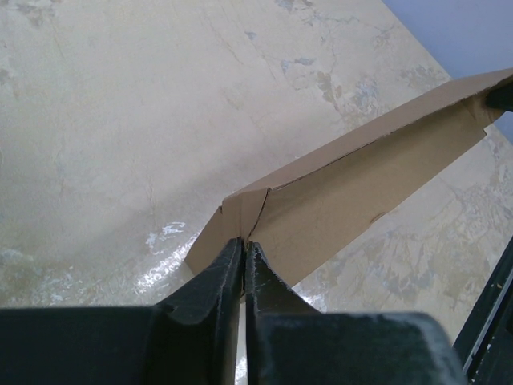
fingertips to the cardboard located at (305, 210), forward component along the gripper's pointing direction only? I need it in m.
0.049 m

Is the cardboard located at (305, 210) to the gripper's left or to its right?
right

